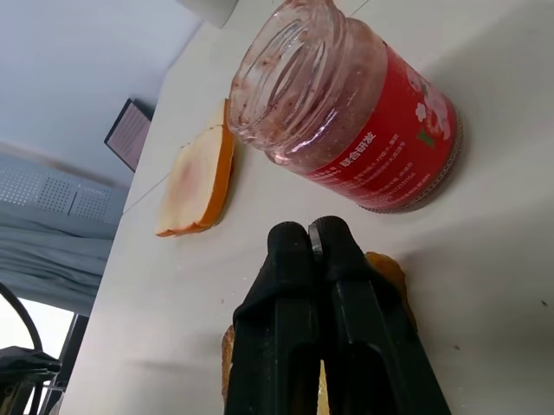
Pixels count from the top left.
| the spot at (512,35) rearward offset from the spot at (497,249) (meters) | 0.021 |
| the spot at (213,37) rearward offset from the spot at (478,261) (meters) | 0.450 |
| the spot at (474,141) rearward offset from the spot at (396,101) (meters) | 0.024 |
